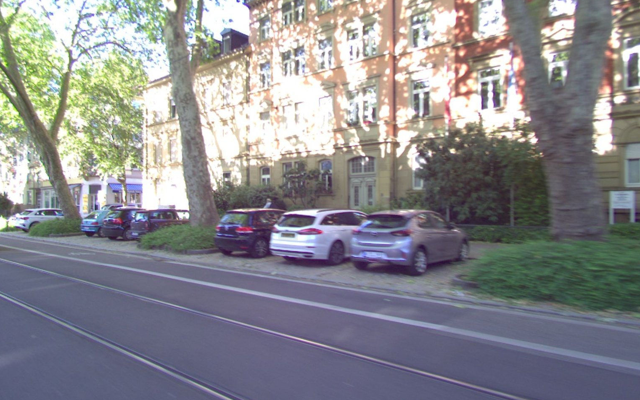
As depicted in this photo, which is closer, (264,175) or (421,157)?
(421,157)

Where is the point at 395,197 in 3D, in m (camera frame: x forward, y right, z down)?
(22.58, 3.99, -0.16)

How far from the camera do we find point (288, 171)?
27.7 m

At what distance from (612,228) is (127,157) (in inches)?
1600

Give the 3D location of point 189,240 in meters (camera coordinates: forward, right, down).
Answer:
(13.74, -4.35, 1.33)

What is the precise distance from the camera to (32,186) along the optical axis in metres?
56.8

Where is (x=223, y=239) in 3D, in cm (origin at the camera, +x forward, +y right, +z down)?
(1253, -292, 115)

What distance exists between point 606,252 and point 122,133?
34925 mm

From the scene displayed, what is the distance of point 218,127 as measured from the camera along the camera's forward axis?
3179cm

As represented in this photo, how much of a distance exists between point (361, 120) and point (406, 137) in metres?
2.66

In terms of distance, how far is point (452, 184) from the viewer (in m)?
16.8

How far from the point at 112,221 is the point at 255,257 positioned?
9.39 meters

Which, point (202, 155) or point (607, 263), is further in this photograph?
point (202, 155)

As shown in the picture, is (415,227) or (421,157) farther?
(421,157)

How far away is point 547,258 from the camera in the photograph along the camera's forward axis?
7.54 metres

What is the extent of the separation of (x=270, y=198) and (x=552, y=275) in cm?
1735

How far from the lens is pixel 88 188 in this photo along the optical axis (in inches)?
1837

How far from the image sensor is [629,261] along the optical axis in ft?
22.9

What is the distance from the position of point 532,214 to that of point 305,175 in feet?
39.4

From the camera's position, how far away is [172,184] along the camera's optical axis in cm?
3573

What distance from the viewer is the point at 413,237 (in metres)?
9.31

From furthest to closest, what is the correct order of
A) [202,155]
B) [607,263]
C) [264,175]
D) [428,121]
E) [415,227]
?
[264,175] → [428,121] → [202,155] → [415,227] → [607,263]

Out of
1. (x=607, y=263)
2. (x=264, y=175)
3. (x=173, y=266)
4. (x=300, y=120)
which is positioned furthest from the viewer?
(x=264, y=175)
